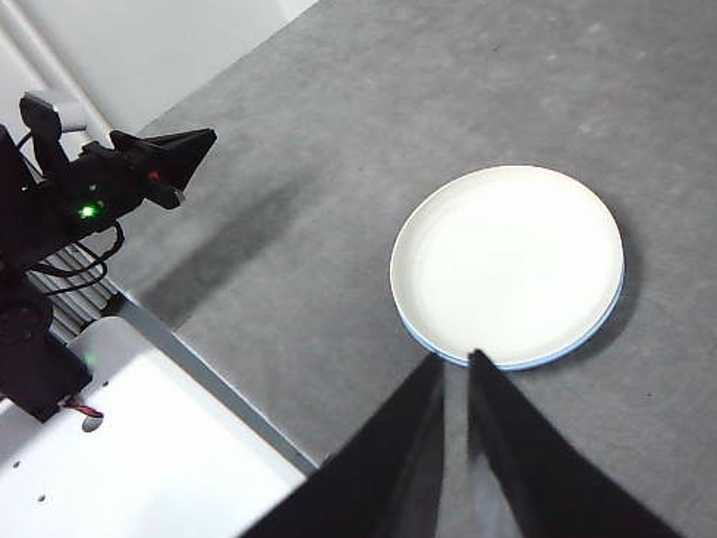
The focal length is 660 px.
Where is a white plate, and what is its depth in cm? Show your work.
Position in the image: (508, 261)
Edge pixels: (390, 267), (622, 267)
Size in pixels = 622 - 390 = 232 px
Physical size ≈ 20.2 cm
Distance = focal length * physical size / size in pixels = 660 * 20.2 / 232 = 57.5 cm
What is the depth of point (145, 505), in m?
0.526
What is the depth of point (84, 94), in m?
1.381
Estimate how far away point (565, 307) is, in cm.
54.5
